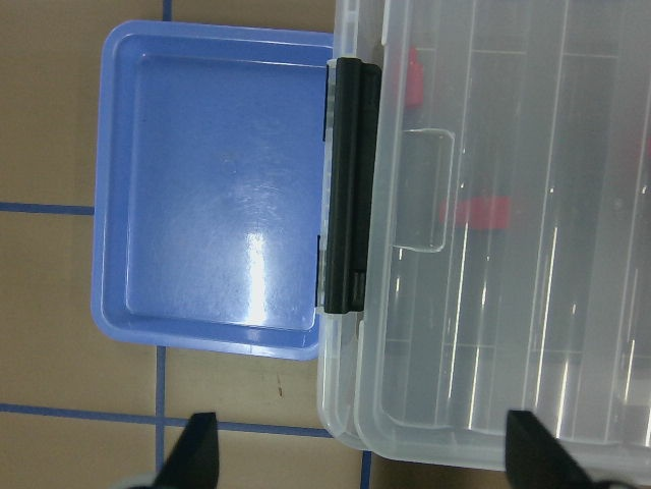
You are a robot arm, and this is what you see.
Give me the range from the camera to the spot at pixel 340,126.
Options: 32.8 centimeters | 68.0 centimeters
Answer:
32.8 centimeters
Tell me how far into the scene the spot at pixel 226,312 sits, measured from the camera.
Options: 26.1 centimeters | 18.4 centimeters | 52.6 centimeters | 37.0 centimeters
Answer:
52.6 centimeters
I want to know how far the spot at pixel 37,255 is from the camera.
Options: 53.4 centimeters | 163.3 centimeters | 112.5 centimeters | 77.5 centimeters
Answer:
53.4 centimeters
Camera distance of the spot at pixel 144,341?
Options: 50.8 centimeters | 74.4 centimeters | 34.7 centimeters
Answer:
50.8 centimeters
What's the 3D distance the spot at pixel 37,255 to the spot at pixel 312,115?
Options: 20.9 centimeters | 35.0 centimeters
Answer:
35.0 centimeters
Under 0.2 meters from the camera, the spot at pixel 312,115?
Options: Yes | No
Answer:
No
